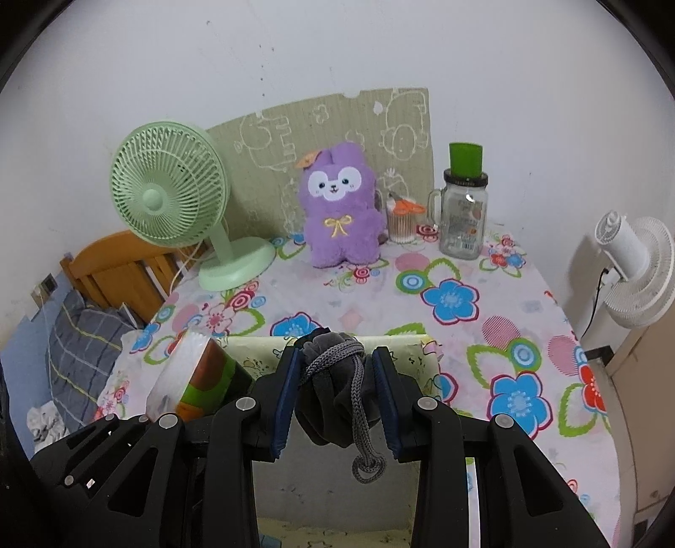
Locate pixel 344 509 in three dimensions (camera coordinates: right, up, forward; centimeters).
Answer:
(0.7, -18.3, 15.7)

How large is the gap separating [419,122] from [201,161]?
1.227ft

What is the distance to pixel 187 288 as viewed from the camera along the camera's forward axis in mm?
482

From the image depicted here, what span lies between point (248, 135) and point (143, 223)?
0.27 m

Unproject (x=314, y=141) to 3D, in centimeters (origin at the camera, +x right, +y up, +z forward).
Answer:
(-3.9, 28.0, 43.8)

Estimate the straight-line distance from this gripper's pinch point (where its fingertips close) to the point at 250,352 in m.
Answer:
0.11

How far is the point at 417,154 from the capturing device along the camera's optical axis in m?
0.43

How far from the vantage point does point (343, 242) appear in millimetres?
410

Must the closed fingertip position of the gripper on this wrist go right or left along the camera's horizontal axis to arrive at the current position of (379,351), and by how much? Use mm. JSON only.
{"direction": "right", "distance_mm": 19}

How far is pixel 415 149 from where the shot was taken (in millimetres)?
424

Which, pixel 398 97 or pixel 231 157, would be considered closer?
pixel 398 97

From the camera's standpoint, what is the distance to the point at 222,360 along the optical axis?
0.12 metres

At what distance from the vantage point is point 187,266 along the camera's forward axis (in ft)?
1.98

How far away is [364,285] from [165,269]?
60.1cm

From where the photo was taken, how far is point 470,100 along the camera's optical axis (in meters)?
0.34

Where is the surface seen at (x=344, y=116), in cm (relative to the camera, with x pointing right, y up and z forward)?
(1.6, 31.7, 40.1)

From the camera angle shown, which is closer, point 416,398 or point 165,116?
point 416,398

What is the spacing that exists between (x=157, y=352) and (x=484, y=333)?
48.6cm

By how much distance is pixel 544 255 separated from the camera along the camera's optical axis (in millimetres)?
506

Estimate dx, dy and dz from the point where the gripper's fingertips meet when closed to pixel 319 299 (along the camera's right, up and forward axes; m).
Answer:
(-0.025, 0.021, 0.256)

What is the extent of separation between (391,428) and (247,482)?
47mm

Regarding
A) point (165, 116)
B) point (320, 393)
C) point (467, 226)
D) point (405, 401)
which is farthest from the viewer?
point (165, 116)

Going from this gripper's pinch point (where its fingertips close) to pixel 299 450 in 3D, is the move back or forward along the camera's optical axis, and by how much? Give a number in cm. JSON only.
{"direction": "forward", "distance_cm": 7.7}

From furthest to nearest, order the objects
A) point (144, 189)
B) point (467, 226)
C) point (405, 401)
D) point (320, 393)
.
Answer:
1. point (467, 226)
2. point (144, 189)
3. point (320, 393)
4. point (405, 401)

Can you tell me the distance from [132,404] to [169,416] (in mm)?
344

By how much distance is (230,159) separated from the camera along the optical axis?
47.1cm
